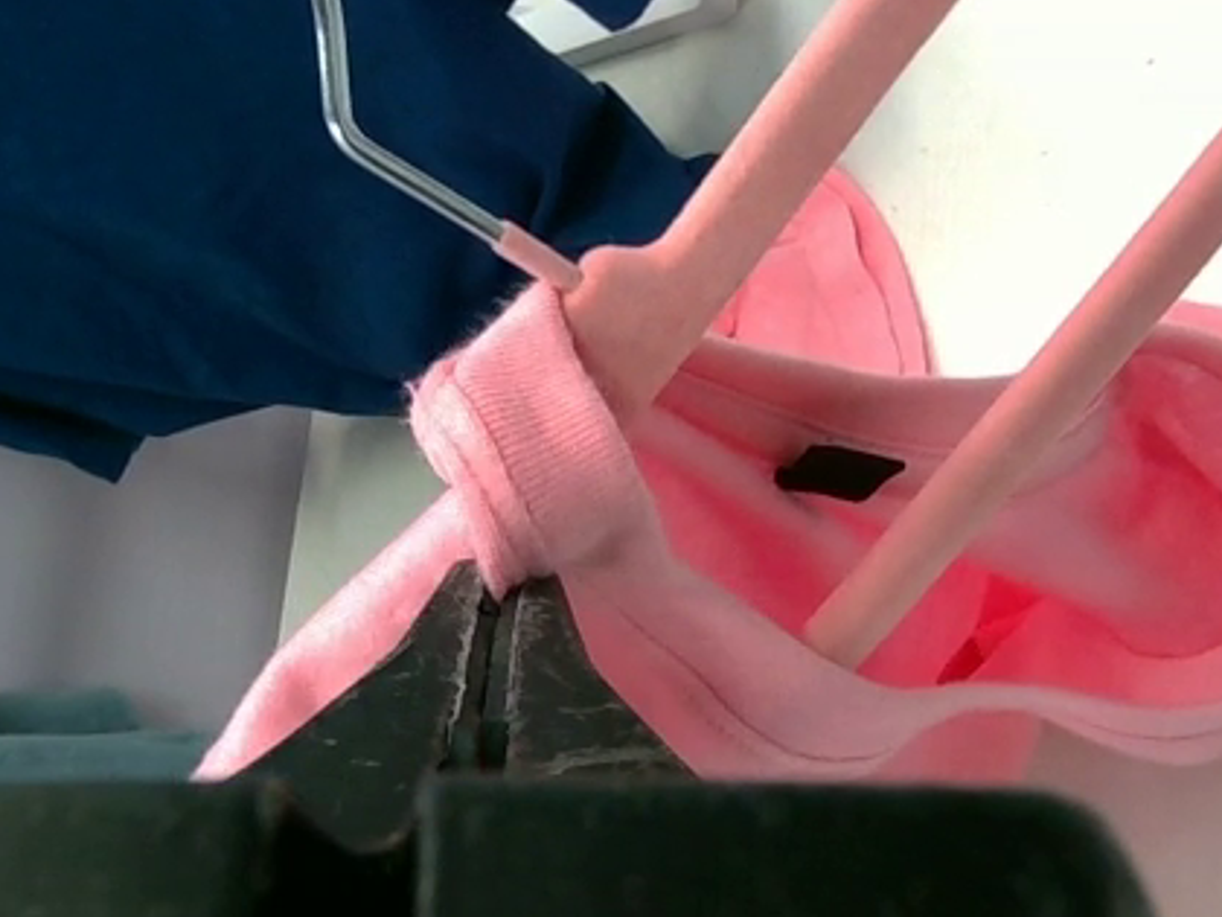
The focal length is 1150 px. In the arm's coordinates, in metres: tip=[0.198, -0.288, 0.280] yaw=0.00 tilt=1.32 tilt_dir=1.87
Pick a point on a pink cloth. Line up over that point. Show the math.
Pink cloth: pixel (1208, 548)
Going straight down, the gripper lands at: (1120, 688)
Gap right in the picture ~ 0.023 m
Gap up in the picture ~ 0.029 m
Picture right, in the arm's axes = (cos(yaw), sin(yaw)) = (cos(0.00), sin(0.00)) = (1.000, 0.000)
Picture up, in the arm's axes = (-sin(yaw), cos(yaw)) = (0.000, 1.000)
Move = gap right * picture right + gap up * picture up = 0.023 * (1.000, 0.000) + 0.029 * (0.000, 1.000) = (0.023, 0.029) m
Goal = tip + move = (0.198, -0.288) + (0.023, 0.029) = (0.221, -0.259) m
Distance to move = sqrt(0.023**2 + 0.029**2) = 0.037 m
Lined up to begin with (within 0.02 m)? 0.037 >= 0.02, so no
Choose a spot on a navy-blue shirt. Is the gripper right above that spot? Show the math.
Navy-blue shirt: pixel (138, 248)
Going straight down, the gripper lands at: (1120, 688)
Gap right in the picture ~ -0.353 m
Gap up in the picture ~ 0.211 m
Picture right, in the arm's axes = (cos(yaw), sin(yaw)) = (cos(0.00), sin(0.00)) = (1.000, 0.000)
Picture up, in the arm's axes = (-sin(yaw), cos(yaw)) = (0.000, 1.000)
Move = gap right * picture right + gap up * picture up = -0.353 * (1.000, 0.000) + 0.211 * (0.000, 1.000) = (-0.353, 0.211) m
Goal = tip + move = (0.198, -0.288) + (-0.353, 0.211) = (-0.155, -0.077) m
Distance to move = sqrt((-0.353)**2 + 0.211**2) = 0.411 m
Lined up (within 0.02 m)? 0.411 >= 0.02, so no
